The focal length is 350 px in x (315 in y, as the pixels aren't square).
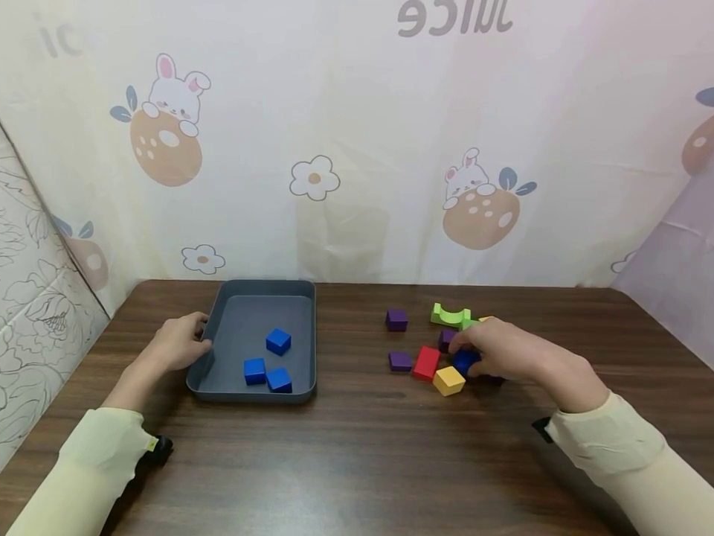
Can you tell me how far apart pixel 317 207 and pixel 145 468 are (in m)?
0.502

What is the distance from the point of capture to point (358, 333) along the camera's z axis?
0.619m

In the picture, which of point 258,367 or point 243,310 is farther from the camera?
point 243,310

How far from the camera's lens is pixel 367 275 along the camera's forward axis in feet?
2.340

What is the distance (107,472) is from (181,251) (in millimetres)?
437

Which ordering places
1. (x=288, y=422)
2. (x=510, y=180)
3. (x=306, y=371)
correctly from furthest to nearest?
(x=510, y=180)
(x=306, y=371)
(x=288, y=422)

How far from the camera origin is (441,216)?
667 mm

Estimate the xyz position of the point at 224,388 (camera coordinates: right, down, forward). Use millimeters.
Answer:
(-200, 202, 498)

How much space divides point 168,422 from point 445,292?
1.810 feet

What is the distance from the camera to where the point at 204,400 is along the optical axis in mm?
474

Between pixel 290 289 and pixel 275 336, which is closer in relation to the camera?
pixel 275 336

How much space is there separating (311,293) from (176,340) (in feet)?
0.932

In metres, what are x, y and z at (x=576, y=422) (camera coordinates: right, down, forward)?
(0.217, 0.173, 0.391)

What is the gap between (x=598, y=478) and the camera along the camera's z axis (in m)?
0.394

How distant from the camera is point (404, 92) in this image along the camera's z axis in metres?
0.528

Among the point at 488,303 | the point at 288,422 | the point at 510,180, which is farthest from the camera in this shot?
the point at 488,303

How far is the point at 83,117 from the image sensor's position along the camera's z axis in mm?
469

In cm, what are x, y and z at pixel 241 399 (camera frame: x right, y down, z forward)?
(-16.9, 21.4, 48.7)

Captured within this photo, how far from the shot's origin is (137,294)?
2.162ft

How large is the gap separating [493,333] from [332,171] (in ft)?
1.190

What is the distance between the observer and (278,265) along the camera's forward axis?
2.302 feet

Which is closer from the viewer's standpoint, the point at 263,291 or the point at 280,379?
the point at 280,379

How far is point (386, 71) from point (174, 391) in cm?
60.4
